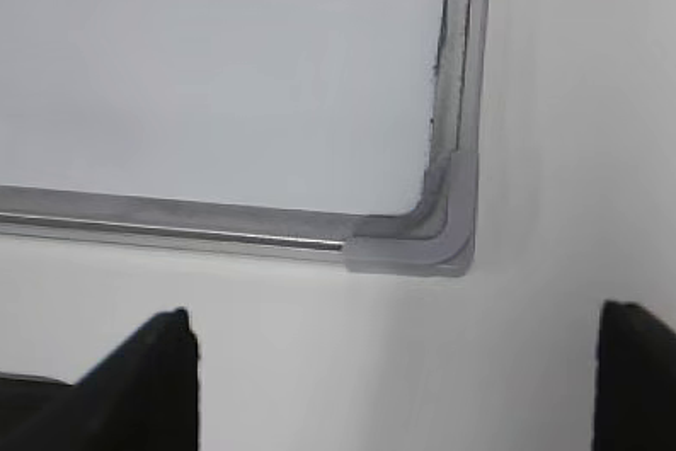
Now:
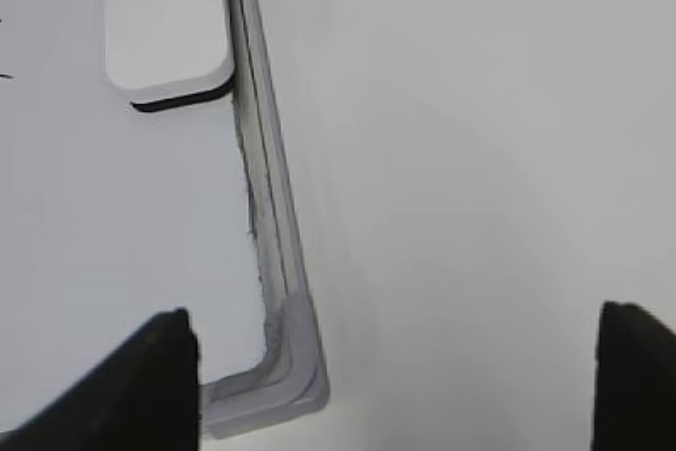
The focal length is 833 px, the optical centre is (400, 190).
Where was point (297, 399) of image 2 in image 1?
[440, 263]
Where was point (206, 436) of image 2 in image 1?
[340, 266]
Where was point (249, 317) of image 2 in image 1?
[409, 158]
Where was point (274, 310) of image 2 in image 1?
[439, 160]
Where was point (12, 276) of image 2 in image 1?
[183, 38]
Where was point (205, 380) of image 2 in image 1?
[350, 209]
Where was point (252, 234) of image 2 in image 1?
[435, 69]
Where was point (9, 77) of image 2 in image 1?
out of view
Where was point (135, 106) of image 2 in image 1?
out of view
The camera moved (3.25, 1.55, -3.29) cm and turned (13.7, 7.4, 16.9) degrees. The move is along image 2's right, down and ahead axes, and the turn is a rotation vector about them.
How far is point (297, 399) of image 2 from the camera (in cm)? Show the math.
Same point in image 1: (440, 263)
Lens distortion: small
Without the rotation = (440, 263) rotated by (-13.7, -7.4, -16.9) degrees = (384, 470)
Parallax in x = 384 - 297 = 87 px
Pixels from centre = 384 - 400 = -16 px
Depth = (focal length · move right - pixels from centre · move ahead) / parallax = (833 · 3.25 - (-16) · (-3.29)) / 87 = (2707.25 - 52.64) / 87 = 2654.61 / 87 = 30.5 cm
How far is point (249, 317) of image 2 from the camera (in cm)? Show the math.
Same point in image 1: (409, 158)
Lens distortion: small
Without the rotation = (409, 158) rotated by (-13.7, -7.4, -16.9) degrees = (321, 372)
Parallax in x = 321 - 249 = 72 px
Pixels from centre = 321 - 400 = -79 px
Depth = (focal length · move right - pixels from centre · move ahead) / parallax = (833 · 3.25 - (-79) · (-3.29)) / 72 = (2707.25 - 259.91) / 72 = 2447.34 / 72 = 34.0 cm
